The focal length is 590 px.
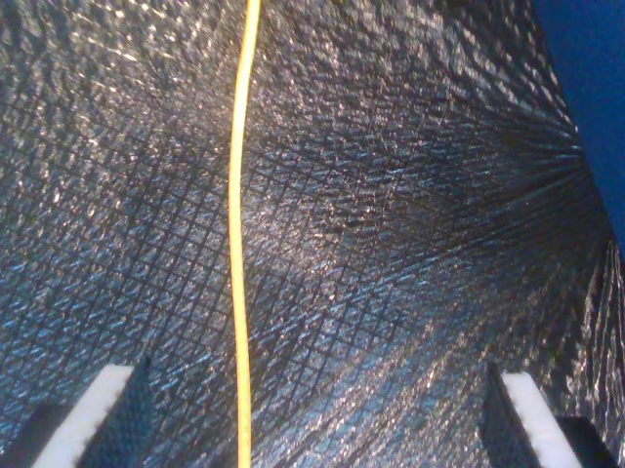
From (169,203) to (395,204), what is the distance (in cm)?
11.6

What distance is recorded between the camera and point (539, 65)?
0.33 m

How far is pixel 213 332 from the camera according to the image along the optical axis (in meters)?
0.30

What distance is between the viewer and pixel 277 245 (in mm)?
304

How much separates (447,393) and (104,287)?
0.18m

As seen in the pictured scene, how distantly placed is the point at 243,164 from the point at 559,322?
188 mm

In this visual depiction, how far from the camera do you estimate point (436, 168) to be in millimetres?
316

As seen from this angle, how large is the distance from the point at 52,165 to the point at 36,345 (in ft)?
0.28

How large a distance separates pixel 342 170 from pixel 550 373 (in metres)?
0.15

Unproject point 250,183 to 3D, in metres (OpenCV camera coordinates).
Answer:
(-0.035, -0.024, 0.303)

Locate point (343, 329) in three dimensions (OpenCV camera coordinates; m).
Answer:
(0.012, 0.051, 0.307)

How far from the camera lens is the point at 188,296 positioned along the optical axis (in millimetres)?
296

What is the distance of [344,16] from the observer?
309 mm

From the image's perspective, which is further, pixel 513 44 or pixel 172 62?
pixel 513 44

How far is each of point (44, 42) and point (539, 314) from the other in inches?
11.31

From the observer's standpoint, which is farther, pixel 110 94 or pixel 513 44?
pixel 513 44

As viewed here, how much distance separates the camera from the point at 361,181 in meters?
0.31

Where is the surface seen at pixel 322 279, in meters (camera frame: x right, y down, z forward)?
(0.002, 0.025, 0.307)

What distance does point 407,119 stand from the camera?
1.030 ft

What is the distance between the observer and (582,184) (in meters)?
0.33
